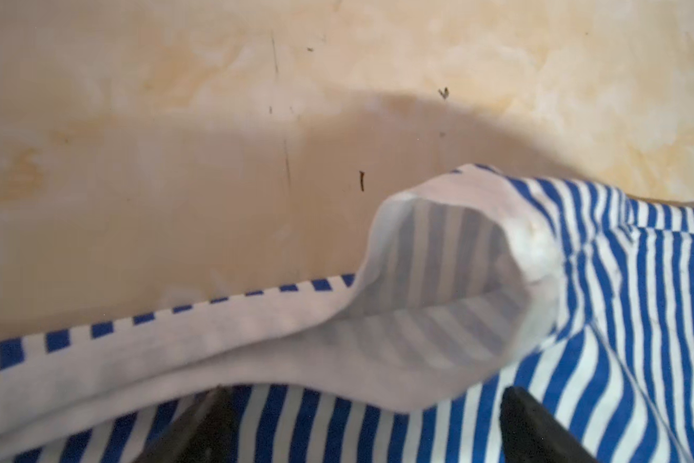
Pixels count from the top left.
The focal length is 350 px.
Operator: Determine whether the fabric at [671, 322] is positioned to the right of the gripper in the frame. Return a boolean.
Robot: True
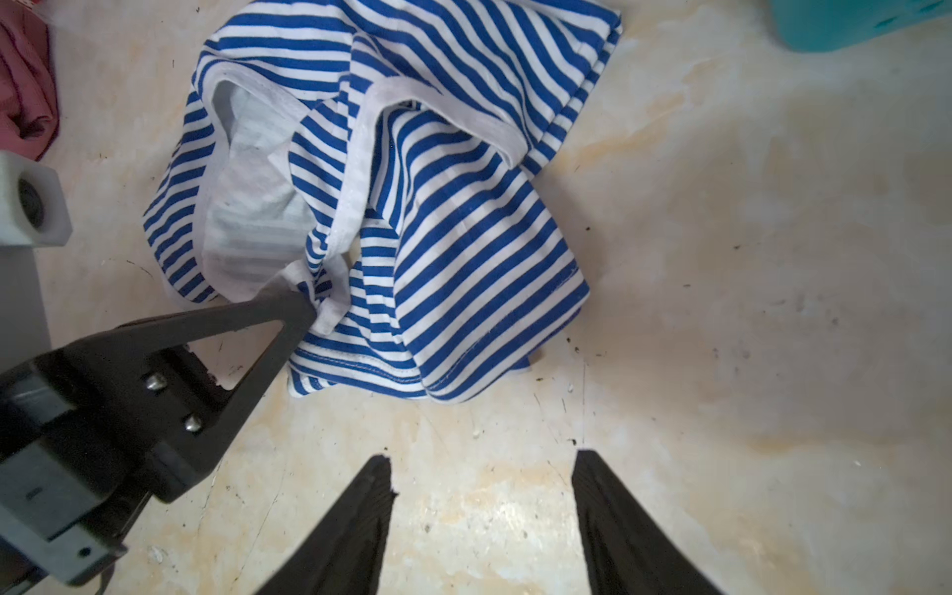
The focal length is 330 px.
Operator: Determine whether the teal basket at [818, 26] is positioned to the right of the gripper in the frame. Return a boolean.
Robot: True
